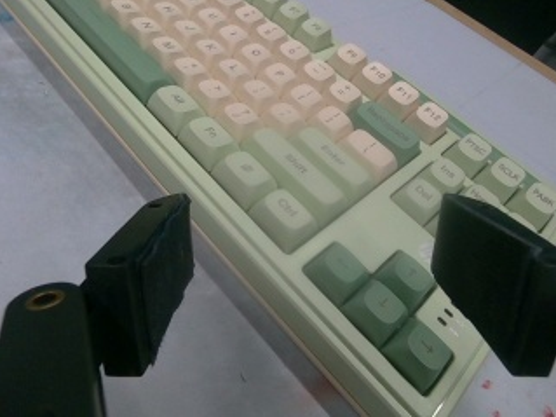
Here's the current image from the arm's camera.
nearer item, point (178,28) vs point (490,225) ... point (490,225)
point (323,51) depth (from camera) ... 22.2 cm
keyboard position in the image ... (281,129)
